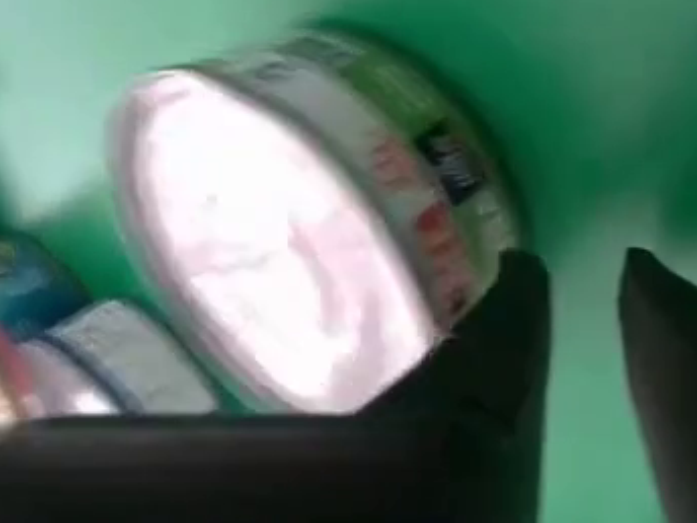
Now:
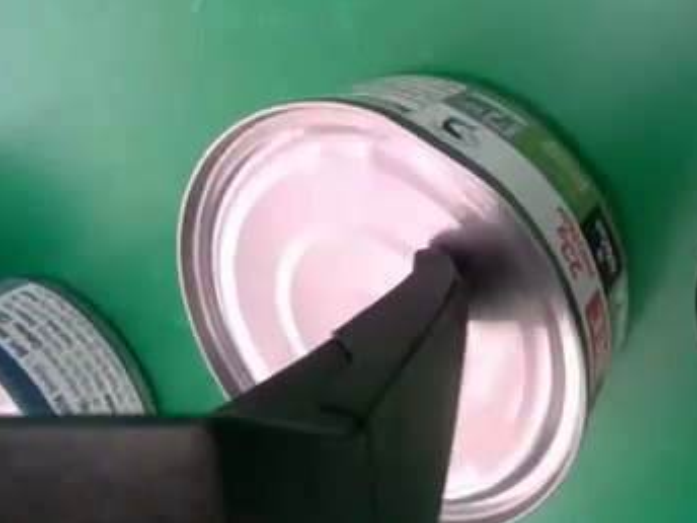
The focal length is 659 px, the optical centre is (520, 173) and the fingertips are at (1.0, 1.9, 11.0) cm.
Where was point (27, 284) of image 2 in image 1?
[108, 302]
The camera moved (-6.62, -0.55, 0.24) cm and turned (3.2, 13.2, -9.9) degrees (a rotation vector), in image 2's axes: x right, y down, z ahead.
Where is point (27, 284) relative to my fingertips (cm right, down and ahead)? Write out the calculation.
Match in image 1: (108, 302)
Lens distortion: small
Corrected for the turn = (108, 302) rotated by (-3.2, -13.2, 9.9) degrees = (-175, 267)
Shift in x = -175 − 27 = -202 px
Pixels from centre = -175 − 520 = -695 px
Depth = (focal length × move right − pixels from centre × move ahead) ÷ shift = (659 × (-6.62) − (-695) × 0.24) ÷ (-202) = (-4362.58 − (-166.8)) ÷ (-202) = -4195.78 ÷ (-202) = 20.8 cm
Right of the camera ≈ -15.8 cm
Down from the camera ≈ 3.6 cm
Offset = (right, down, depth) − fingertips = (-15.8, 3.6, 20.8) − (1.0, 1.9, 11.0) = (-16.8, 1.7, 9.8) cm
Between the fingers? no
